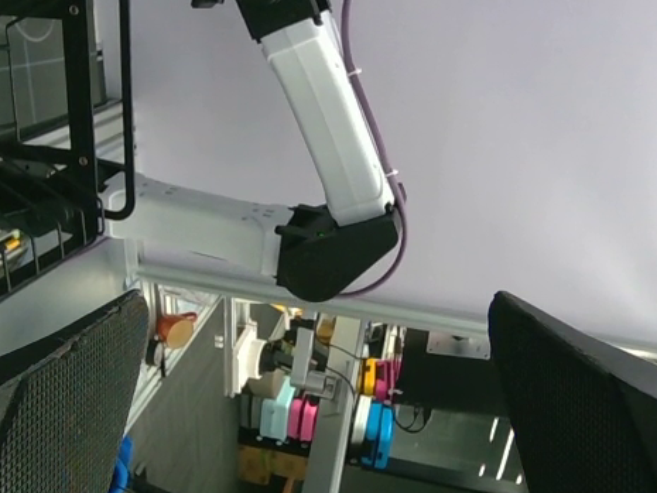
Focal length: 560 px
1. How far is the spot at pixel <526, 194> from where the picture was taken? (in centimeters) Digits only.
81.5
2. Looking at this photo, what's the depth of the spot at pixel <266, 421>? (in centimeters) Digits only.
523.8
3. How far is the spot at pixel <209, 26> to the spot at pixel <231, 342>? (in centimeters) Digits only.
98.9
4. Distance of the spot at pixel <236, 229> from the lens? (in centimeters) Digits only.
53.6
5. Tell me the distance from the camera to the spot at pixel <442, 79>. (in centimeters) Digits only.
76.5
